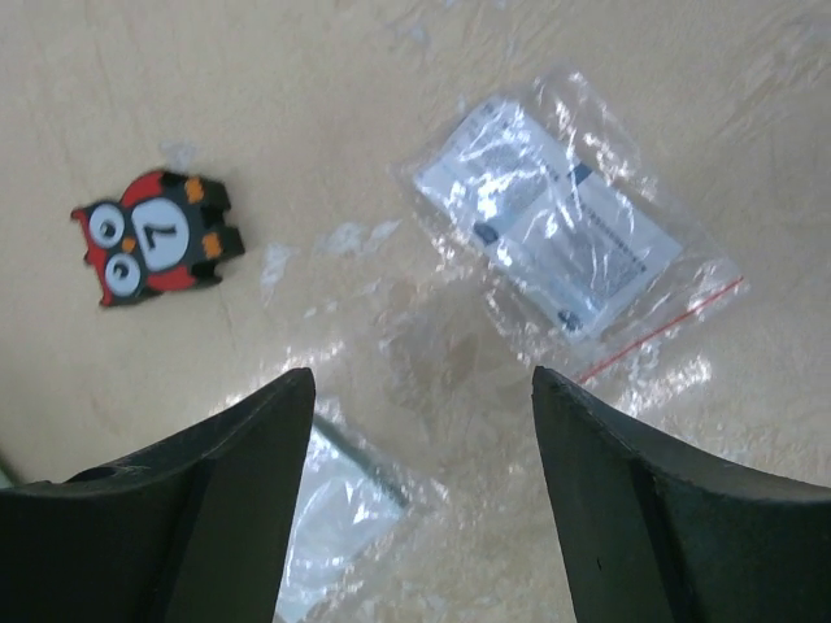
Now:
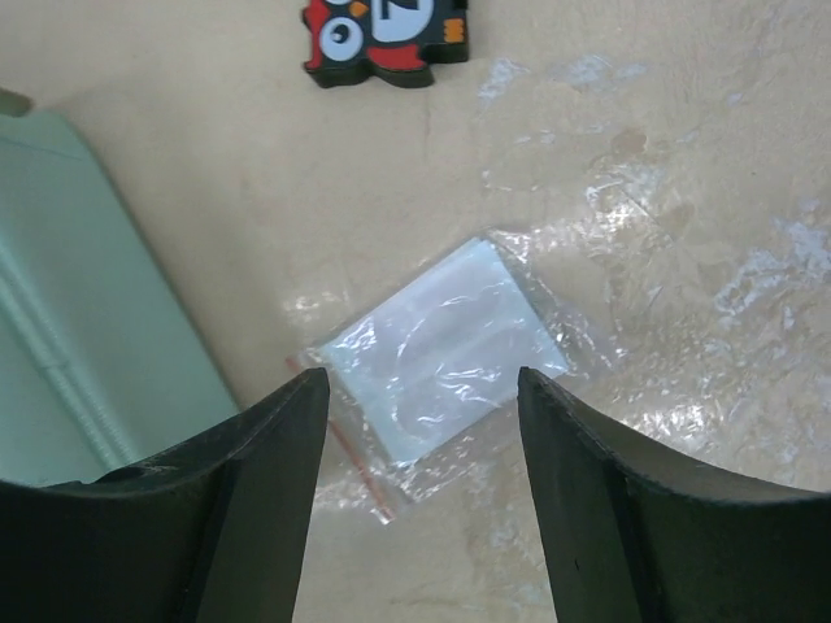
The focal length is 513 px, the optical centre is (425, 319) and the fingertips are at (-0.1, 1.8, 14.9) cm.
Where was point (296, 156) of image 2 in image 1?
[128, 371]
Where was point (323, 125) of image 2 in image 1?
[143, 337]
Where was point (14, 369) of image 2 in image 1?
out of view
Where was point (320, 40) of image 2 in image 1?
[106, 280]
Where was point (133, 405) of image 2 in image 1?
out of view
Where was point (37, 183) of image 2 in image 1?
out of view
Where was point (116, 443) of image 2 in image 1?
out of view
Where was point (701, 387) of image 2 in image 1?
[532, 497]
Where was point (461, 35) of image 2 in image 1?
[219, 247]
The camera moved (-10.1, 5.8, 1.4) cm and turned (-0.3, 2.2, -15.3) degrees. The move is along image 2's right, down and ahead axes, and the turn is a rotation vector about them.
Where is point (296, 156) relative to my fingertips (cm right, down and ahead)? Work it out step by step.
In image 1: (128, 371)
Lens distortion: small
With the camera's turn undone = (128, 371) rotated by (0.3, -2.2, 15.3) degrees = (98, 285)
Parallax in x = 98 - 296 = -198 px
Pixels from centre = 98 - 425 = -327 px
Depth = (focal length * move right - pixels from centre * move ahead) / parallax = (513 * (-10.1) - (-327) * 1.4) / (-198) = (-5181.3 - (-457.8)) / (-198) = -4723.5 / (-198) = 23.9 cm
Right of the camera = (x - centre x) * depth / focal length = (296 - 425) * 23.9 / 513 = -6.0 cm
Down from the camera = (y - centre y) * depth / focal length = (156 - 319) * 23.9 / 513 = -7.6 cm
From the fingertips = (right, down, depth) - fingertips = (-6.0, -7.6, 23.9) - (-0.1, 1.8, 14.9) = (-5.9, -9.4, 9.0) cm
Would closing now pinch that exact spot? no
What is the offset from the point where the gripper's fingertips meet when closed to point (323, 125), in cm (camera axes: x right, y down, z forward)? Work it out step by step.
In image 1: (143, 337)
Lens distortion: small
With the camera's turn undone = (143, 337) rotated by (0.3, -2.2, 15.3) degrees = (123, 255)
Parallax in x = 123 - 323 = -200 px
Pixels from centre = 123 - 425 = -302 px
Depth = (focal length * move right - pixels from centre * move ahead) / parallax = (513 * (-10.1) - (-302) * 1.4) / (-200) = (-5181.3 - (-422.8)) / (-200) = -4758.5 / (-200) = 23.8 cm
Right of the camera = (x - centre x) * depth / focal length = (323 - 425) * 23.8 / 513 = -4.7 cm
Down from the camera = (y - centre y) * depth / focal length = (125 - 319) * 23.8 / 513 = -9.0 cm
From the fingertips = (right, down, depth) - fingertips = (-4.7, -9.0, 23.8) - (-0.1, 1.8, 14.9) = (-4.6, -10.8, 8.9) cm
Would closing now pinch that exact spot? no
